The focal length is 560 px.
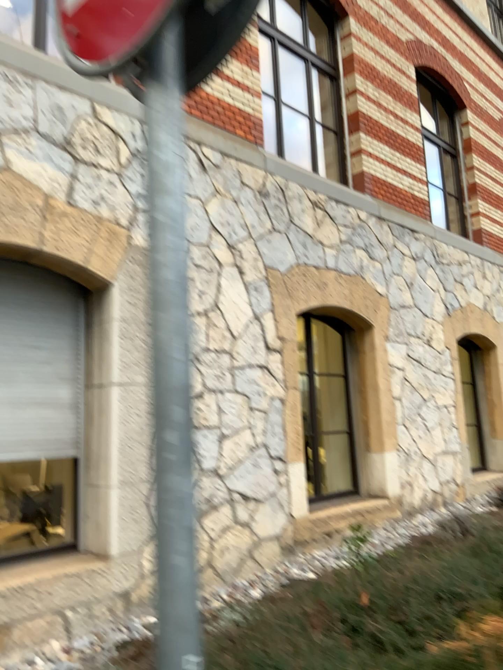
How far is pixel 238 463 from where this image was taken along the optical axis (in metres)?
4.49

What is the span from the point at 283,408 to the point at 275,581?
1.39 meters

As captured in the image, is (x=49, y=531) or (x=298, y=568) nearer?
(x=49, y=531)

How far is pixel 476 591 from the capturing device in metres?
2.85

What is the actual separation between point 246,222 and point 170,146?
392 cm

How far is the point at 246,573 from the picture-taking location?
14.2 ft

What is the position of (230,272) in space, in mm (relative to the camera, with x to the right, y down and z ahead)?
(-166, -465, 4695)

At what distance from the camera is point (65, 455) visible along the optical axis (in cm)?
384

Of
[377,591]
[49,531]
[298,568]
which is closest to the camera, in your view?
[377,591]

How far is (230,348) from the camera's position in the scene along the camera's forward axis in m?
4.55

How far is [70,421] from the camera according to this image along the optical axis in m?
3.92

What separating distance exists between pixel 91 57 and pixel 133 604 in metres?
3.38

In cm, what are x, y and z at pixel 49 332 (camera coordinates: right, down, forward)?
(-139, 3, 389)

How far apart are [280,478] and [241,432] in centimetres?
61

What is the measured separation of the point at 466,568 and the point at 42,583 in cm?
241

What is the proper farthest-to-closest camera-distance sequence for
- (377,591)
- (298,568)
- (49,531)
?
(298,568) → (49,531) → (377,591)

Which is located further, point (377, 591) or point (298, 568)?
point (298, 568)

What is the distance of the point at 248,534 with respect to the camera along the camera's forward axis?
14.7 feet

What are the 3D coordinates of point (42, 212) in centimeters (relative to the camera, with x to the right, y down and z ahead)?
(-134, -74, 361)

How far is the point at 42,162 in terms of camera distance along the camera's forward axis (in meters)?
3.66

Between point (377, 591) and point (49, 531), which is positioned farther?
point (49, 531)

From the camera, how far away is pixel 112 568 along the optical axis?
3.51 m

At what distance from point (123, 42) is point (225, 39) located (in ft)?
0.77
